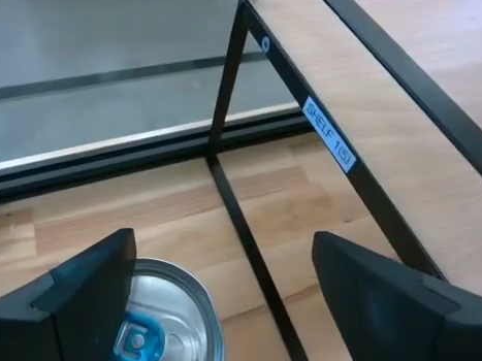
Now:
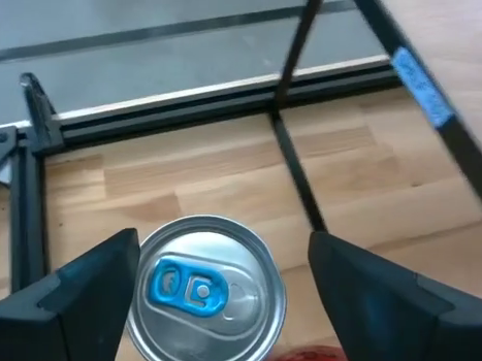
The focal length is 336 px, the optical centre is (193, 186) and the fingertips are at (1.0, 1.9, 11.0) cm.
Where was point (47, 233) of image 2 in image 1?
out of view
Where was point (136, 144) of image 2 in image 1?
[69, 195]
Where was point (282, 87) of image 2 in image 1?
[215, 131]
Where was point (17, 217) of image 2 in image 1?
out of view
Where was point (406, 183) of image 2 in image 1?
[339, 219]
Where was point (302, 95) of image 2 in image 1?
[236, 138]
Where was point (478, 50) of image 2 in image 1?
[372, 100]
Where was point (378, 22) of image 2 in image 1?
[286, 74]
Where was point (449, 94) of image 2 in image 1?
[352, 142]
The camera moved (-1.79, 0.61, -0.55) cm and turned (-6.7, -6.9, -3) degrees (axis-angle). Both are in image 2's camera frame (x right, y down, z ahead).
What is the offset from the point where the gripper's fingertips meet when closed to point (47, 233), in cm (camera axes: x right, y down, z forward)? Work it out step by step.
Match in image 1: out of view, so can't triangulate
Depth ≈ 25.4 cm
Right of the camera = (x − centre x) × depth / focal length = (47 − 193) × 25.4 / 336 = -11.0 cm
Down from the camera = (y − centre y) × depth / focal length = (233 − 186) × 25.4 / 336 = 3.6 cm
Offset = (right, down, depth) − fingertips = (-11.0, 3.6, 25.4) − (1.0, 1.9, 11.0) = (-12.0, 1.7, 14.4) cm
Is that point where the fingertips would close? no
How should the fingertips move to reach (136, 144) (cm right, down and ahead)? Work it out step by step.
Match in image 1: (69, 195)
Lens distortion: small
Corrected for the turn = (69, 195) rotated by (6.7, 6.9, 3) degrees = (114, 151)
Disparity in x = 114 − 136 = -22 px
Pixels from centre = 114 − 193 = -79 px
Depth = (focal length × move right − pixels from centre × move ahead) / disparity = (336 × (-1.79) − (-79) × (-0.55)) / (-22) = (-601.44 − 43.45) / (-22) = -644.89 / (-22) = 29.3 cm
Right of the camera = (x − centre x) × depth / focal length = (136 − 193) × 29.3 / 336 = -5.0 cm
Down from the camera = (y − centre y) × depth / focal length = (144 − 186) × 29.3 / 336 = -3.7 cm
Offset = (right, down, depth) − fingertips = (-5.0, -3.7, 29.3) − (1.0, 1.9, 11.0) = (-6.0, -5.6, 18.3) cm
Is that point where the fingertips would close? no
